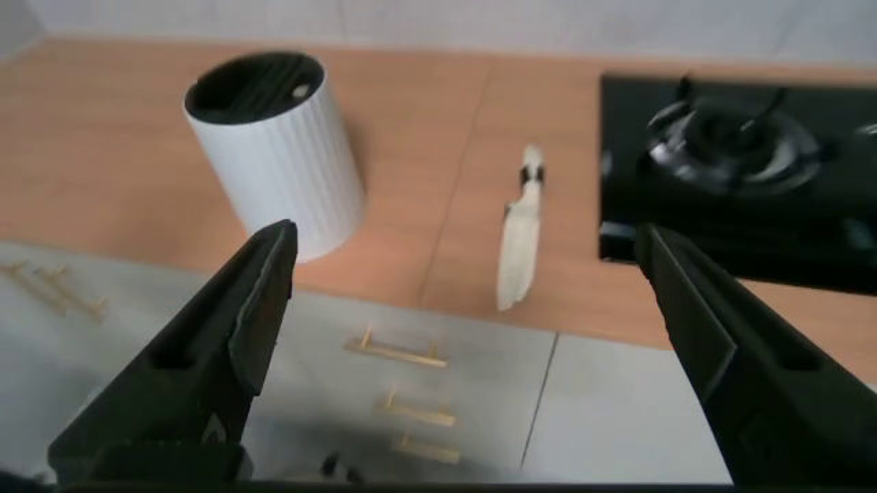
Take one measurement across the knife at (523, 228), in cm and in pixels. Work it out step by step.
True size ~ 4.4 cm
Edge pixels: (503, 226), (539, 230)
Size in the image = sqrt((539 - 503)**2 + (230 - 226)**2) = 36 px
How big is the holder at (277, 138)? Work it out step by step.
True size ~ 24.1 cm
Edge pixels: (237, 57), (333, 250)
Size in the image = sqrt((333 - 237)**2 + (250 - 57)**2) = 216 px
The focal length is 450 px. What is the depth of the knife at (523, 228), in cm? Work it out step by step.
Depth = focal length * true size / size in the image = 450 * 4.4 / 36 = 55.0 cm
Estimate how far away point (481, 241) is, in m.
0.572
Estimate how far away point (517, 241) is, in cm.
55.2
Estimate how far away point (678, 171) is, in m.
0.631
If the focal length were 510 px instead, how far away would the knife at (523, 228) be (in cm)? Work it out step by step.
Depth = focal length * true size / size in the image = 510 * 4.4 / 36 = 62.3 cm
